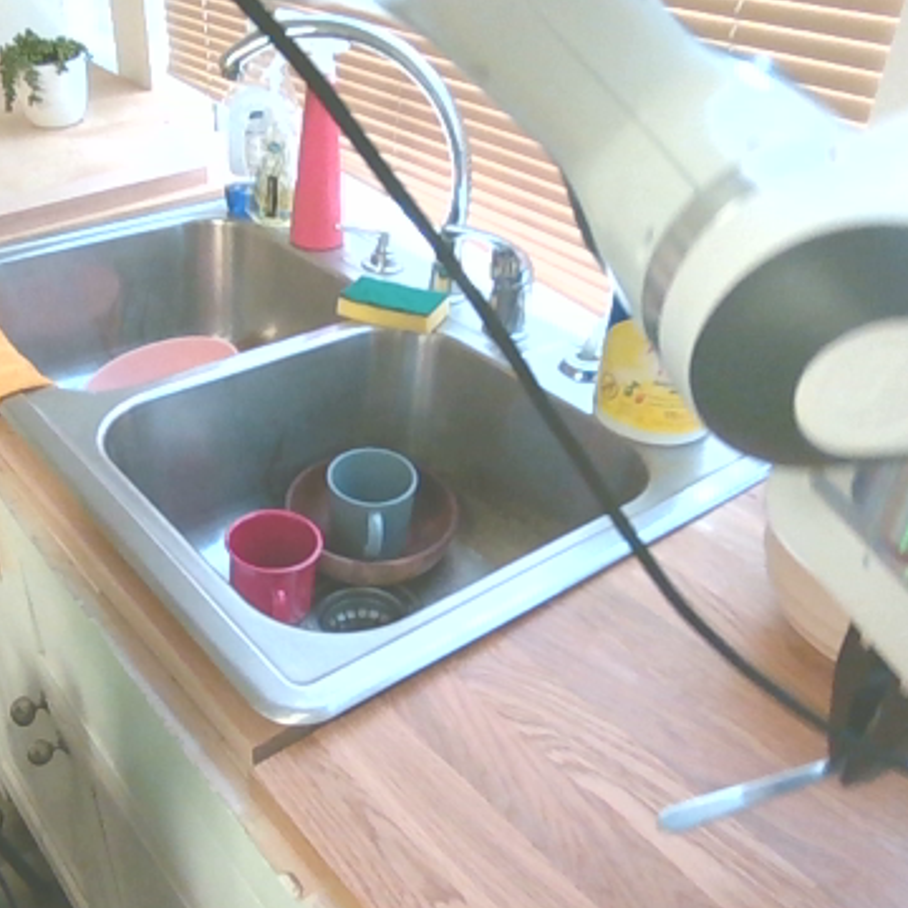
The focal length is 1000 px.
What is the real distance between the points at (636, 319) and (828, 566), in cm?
18.4
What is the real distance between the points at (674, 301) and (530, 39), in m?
0.10
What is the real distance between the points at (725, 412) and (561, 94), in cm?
13.2
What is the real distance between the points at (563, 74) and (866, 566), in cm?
24.6
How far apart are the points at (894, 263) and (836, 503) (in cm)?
20.4
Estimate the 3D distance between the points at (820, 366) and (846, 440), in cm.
2.8
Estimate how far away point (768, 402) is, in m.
0.29
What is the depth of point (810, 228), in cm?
27.6
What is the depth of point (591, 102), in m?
0.36
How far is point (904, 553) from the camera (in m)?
0.38
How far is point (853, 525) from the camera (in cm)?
43.4
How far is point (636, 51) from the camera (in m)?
0.35
